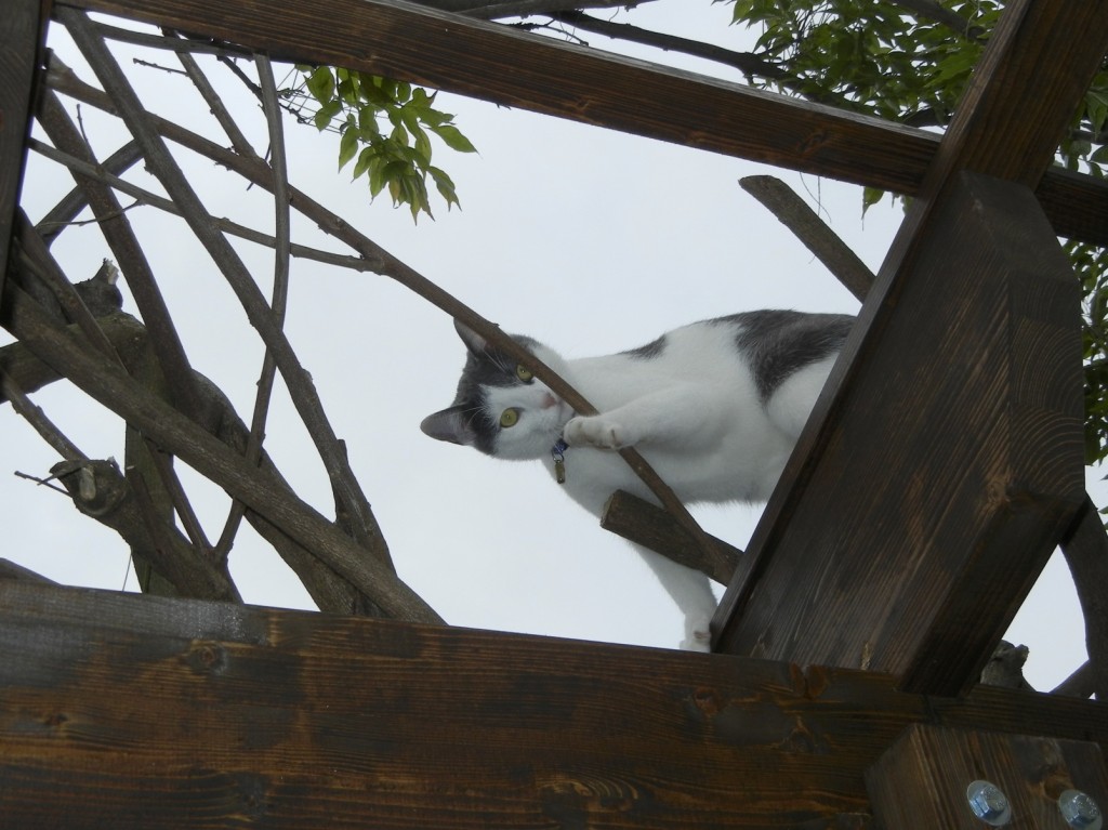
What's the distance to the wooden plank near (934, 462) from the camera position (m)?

1.27 meters

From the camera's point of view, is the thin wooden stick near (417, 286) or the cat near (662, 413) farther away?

The cat

